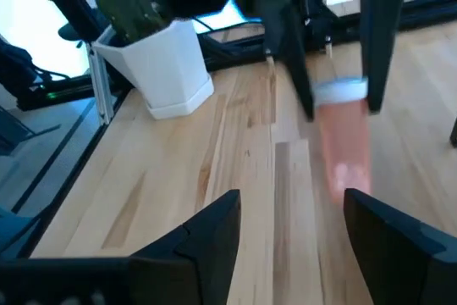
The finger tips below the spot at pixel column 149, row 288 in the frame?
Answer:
no
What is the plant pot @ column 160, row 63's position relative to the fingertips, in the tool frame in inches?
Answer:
left 6.6 inches, then up 1.5 inches, then forward 12.4 inches
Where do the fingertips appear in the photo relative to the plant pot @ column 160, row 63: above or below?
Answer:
below
